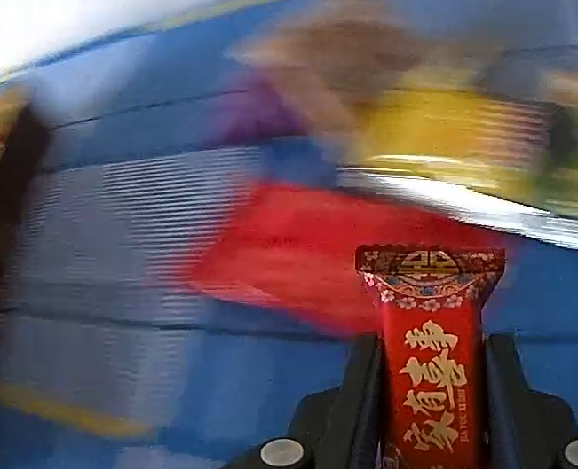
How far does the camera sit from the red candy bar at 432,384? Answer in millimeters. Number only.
100

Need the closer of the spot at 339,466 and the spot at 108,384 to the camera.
spot at 339,466

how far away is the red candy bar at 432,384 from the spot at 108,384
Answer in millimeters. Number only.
168

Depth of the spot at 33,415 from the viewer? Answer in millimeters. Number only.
233

